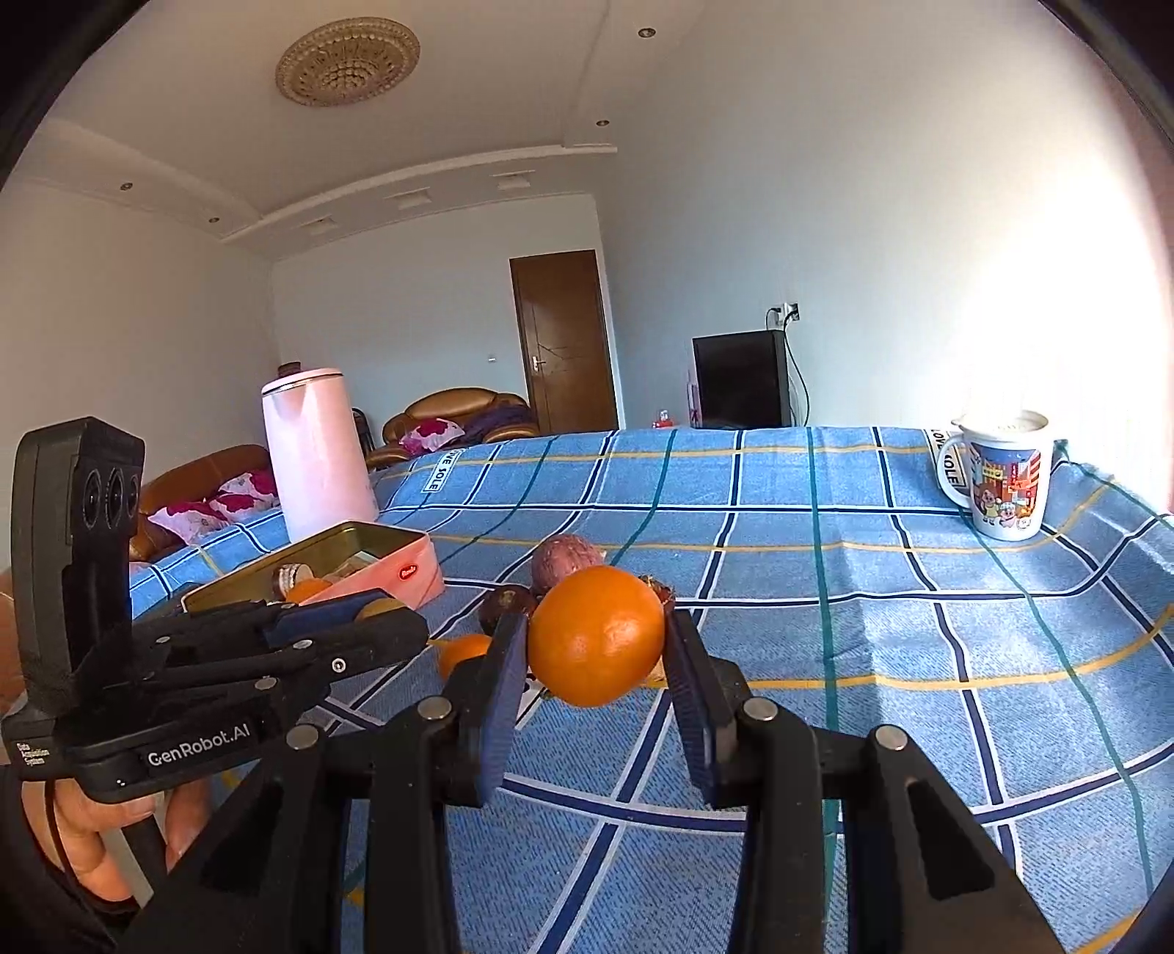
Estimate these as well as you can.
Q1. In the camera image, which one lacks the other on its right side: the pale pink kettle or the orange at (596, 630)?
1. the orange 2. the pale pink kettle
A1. 1

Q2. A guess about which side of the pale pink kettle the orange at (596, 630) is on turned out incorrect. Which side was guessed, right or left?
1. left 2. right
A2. 1

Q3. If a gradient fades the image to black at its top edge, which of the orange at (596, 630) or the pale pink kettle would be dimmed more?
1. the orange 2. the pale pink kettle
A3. 2

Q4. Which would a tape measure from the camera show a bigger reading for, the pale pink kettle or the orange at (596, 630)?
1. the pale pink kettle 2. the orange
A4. 1

